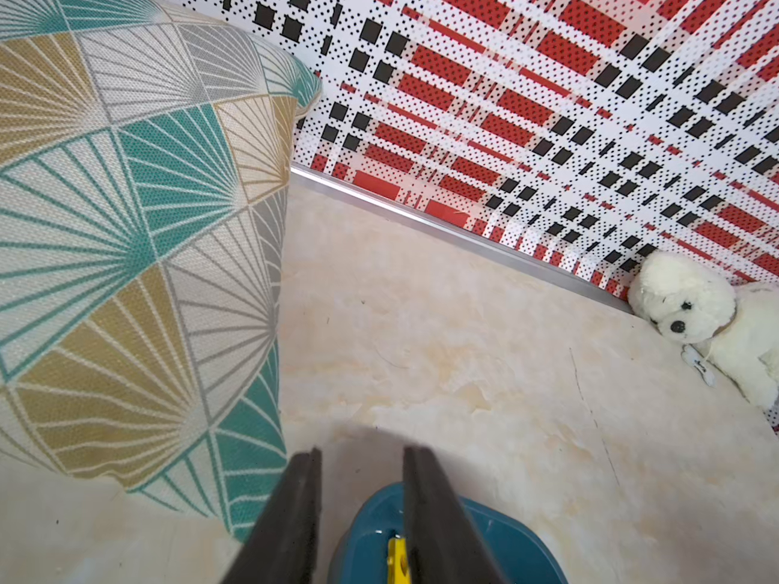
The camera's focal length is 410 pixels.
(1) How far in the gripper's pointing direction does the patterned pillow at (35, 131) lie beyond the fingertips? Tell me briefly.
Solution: Something like 12.8 cm.
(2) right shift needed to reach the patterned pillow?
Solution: no
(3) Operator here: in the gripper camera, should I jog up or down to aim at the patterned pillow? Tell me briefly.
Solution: Should be up.
